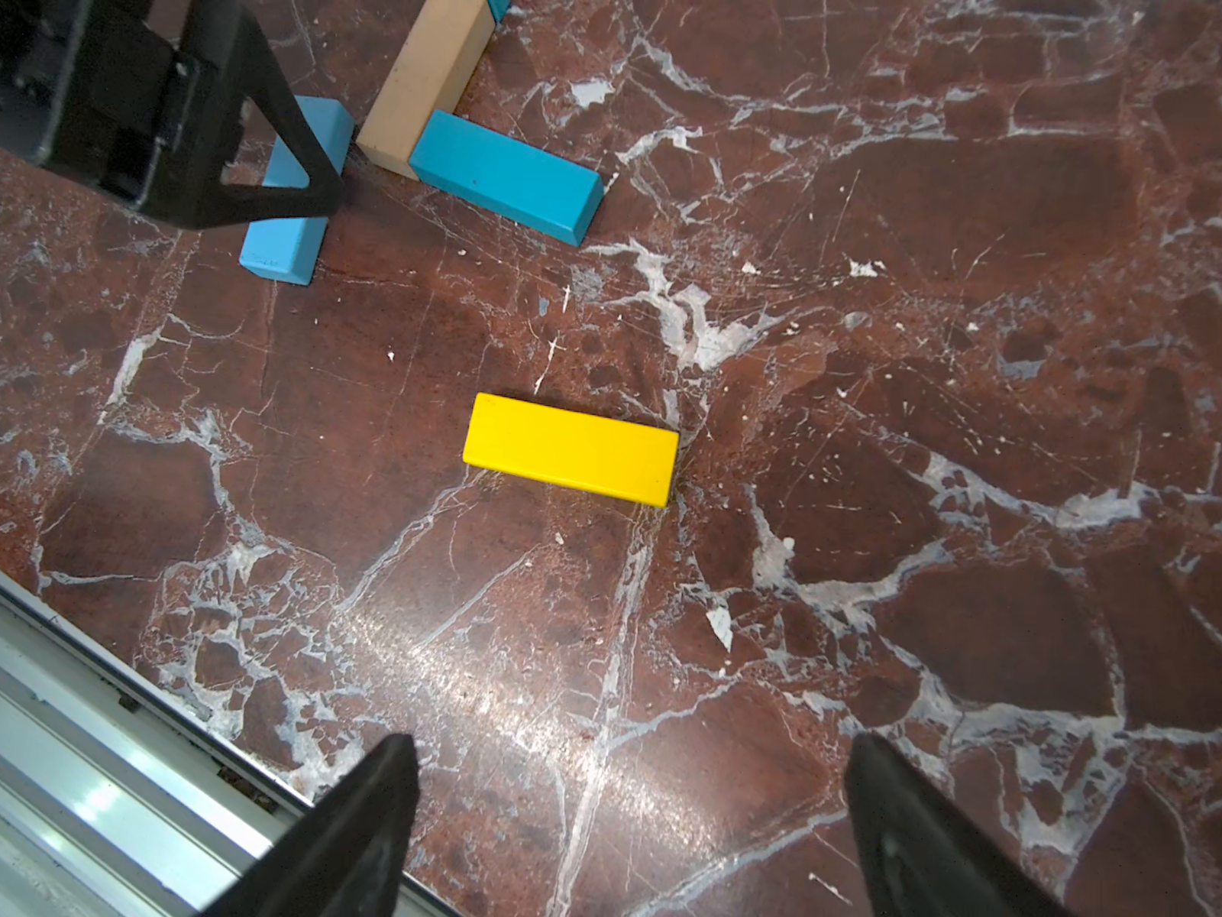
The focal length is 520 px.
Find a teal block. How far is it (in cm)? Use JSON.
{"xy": [515, 179], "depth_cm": 24.1}
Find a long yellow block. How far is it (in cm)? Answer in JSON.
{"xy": [607, 456], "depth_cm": 21.9}
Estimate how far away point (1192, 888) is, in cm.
19.0
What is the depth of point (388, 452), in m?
0.245
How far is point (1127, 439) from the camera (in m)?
0.213
